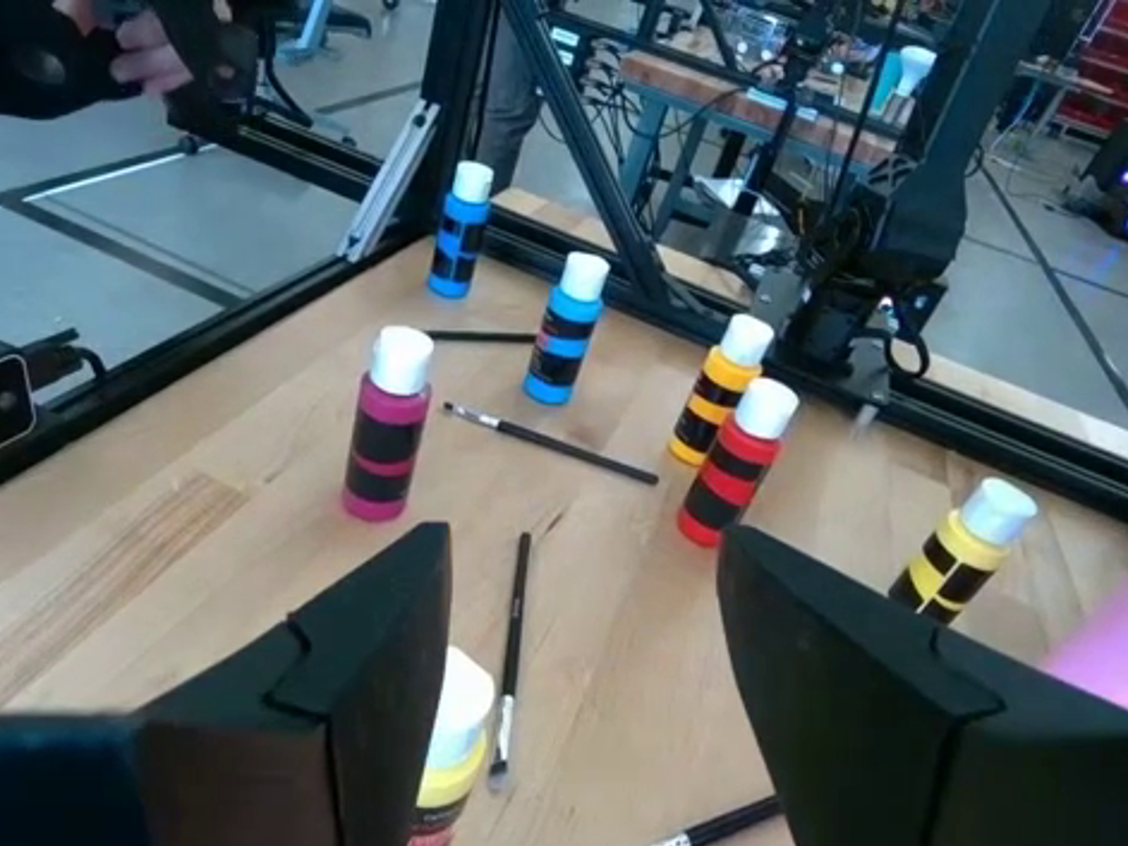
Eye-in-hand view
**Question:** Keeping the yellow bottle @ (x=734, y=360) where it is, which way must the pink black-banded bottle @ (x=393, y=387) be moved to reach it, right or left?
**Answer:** right

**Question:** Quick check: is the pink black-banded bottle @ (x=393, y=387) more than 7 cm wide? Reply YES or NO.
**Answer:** NO

